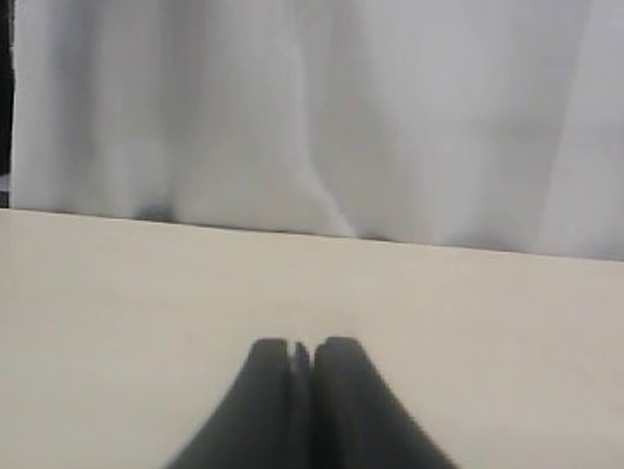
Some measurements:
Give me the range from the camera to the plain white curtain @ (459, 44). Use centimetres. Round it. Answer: 64 centimetres
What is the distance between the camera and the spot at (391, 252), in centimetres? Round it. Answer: 70 centimetres
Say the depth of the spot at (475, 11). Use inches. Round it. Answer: 25 inches
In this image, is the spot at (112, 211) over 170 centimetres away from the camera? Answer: No
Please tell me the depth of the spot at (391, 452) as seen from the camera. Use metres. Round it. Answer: 0.09 metres
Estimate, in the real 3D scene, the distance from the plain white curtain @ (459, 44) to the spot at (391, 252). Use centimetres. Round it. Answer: 17 centimetres
